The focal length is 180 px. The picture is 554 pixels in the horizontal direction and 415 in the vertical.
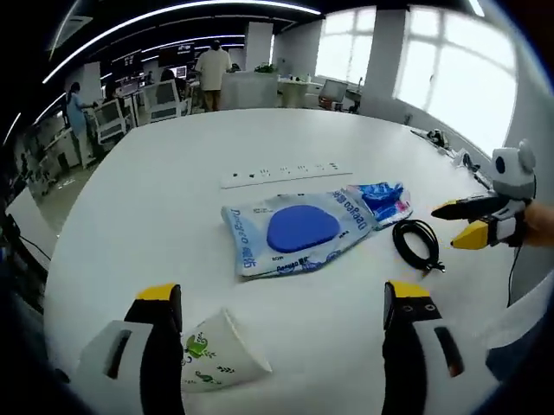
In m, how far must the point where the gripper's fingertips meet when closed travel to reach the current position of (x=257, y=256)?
0.100

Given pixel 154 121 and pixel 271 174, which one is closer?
pixel 271 174

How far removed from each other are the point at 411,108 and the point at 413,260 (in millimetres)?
2545

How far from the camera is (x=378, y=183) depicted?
392 mm

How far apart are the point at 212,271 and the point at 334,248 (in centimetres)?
16.2

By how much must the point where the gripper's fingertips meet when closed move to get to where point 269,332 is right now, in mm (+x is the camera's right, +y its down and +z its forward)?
(-12, 84, 35)

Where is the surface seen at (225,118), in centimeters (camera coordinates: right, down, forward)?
(-22.8, -34.2, 63.9)

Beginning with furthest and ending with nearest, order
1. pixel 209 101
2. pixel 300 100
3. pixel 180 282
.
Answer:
pixel 300 100, pixel 209 101, pixel 180 282

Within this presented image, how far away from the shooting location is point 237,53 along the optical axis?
4.057 meters

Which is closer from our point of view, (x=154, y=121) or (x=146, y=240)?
(x=146, y=240)

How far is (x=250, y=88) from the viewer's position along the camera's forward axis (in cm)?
121.4

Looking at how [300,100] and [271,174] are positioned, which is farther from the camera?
[300,100]

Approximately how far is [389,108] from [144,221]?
186.3 cm

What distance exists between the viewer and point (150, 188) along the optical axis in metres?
0.306

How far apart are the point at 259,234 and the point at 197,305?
0.124 metres

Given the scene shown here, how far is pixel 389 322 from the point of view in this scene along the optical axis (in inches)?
2.62

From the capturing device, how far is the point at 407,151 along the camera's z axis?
2.040 ft

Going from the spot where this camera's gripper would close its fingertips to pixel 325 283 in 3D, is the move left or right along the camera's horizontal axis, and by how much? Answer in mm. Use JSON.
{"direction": "right", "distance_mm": 54}

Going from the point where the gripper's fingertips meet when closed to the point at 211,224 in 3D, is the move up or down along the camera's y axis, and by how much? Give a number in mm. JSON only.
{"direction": "up", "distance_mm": 22}

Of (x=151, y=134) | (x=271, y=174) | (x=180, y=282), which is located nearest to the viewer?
(x=180, y=282)

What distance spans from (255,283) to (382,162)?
0.485 m

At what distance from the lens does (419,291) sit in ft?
0.230

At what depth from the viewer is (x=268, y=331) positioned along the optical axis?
6.30 inches

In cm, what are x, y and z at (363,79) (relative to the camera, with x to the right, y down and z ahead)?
(137.5, -214.5, 235.8)

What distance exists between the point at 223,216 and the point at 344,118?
831mm

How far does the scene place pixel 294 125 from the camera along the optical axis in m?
0.619

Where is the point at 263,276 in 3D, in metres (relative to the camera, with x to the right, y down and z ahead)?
(-0.024, 0.086, 0.209)
